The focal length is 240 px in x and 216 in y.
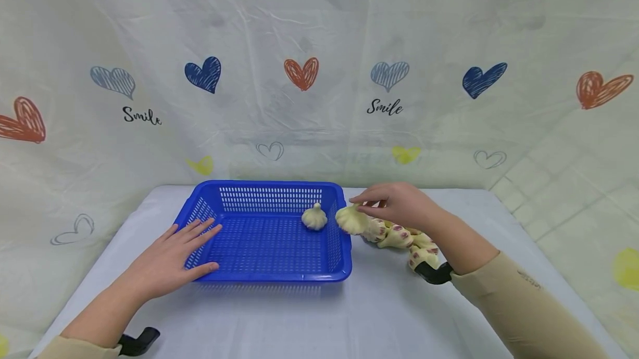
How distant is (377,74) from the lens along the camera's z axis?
0.55m

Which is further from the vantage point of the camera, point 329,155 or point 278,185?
point 329,155

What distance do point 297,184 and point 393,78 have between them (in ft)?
1.15

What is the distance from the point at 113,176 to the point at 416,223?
67.7 centimetres

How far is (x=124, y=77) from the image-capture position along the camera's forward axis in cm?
45.9

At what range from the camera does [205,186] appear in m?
0.58

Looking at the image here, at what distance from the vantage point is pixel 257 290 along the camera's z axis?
1.603 feet

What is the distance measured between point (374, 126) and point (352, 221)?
329 millimetres

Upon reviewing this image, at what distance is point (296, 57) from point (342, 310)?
1.898 ft

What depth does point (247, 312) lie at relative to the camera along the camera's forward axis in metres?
0.46

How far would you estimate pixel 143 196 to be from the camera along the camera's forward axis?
0.64 metres

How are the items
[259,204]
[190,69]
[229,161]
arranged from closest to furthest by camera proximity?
[190,69], [259,204], [229,161]

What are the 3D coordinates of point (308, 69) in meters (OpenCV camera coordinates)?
(-0.025, -0.270, 0.545)

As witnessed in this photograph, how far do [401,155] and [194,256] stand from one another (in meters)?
0.60

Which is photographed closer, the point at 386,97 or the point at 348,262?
the point at 348,262

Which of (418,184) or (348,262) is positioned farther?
(418,184)

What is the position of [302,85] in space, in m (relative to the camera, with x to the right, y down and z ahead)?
(-0.041, -0.245, 0.574)

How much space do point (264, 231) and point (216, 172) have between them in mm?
242

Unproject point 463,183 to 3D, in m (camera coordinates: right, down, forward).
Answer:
(0.437, 0.013, 0.747)

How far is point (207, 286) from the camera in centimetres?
48.8

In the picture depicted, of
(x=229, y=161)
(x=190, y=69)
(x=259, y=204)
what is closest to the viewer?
(x=190, y=69)

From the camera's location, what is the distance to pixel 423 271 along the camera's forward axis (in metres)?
0.40

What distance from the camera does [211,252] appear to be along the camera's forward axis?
1.794 ft
